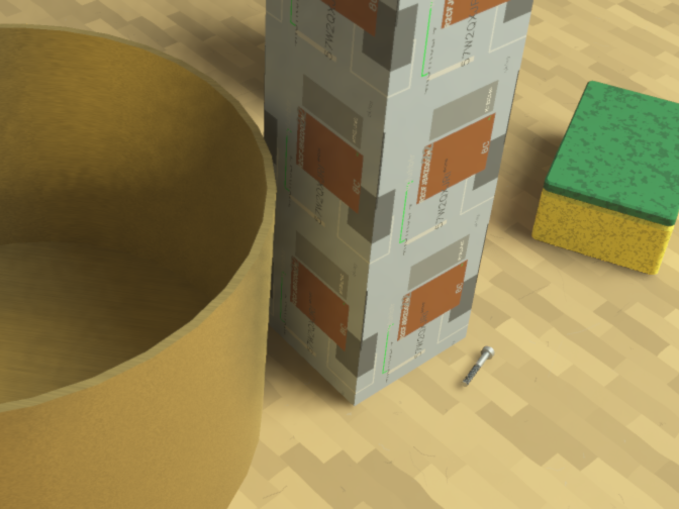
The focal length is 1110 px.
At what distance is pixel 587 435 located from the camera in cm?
45.0

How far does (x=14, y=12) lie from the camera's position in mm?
659

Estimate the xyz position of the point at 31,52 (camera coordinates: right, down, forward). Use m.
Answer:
(-0.123, -0.081, 0.443)

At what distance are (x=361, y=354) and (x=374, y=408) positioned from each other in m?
0.033

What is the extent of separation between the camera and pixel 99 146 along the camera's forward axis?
471 mm

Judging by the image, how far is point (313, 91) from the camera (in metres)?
0.381

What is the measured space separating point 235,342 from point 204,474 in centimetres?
5.4

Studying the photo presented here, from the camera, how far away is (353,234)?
0.399 m

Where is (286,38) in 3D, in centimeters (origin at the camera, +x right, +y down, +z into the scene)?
(-1.8, -7.4, 38.0)

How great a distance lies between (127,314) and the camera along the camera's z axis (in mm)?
478

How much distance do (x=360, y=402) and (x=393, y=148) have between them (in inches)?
5.10

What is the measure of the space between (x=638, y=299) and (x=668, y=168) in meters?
0.065

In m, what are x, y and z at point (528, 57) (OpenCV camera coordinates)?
(0.112, -0.117, 0.657)

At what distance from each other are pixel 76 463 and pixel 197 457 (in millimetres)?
53

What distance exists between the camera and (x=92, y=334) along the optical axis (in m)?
0.468

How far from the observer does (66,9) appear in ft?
2.182

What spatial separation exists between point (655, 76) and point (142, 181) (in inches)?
13.00

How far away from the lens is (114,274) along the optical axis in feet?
1.627
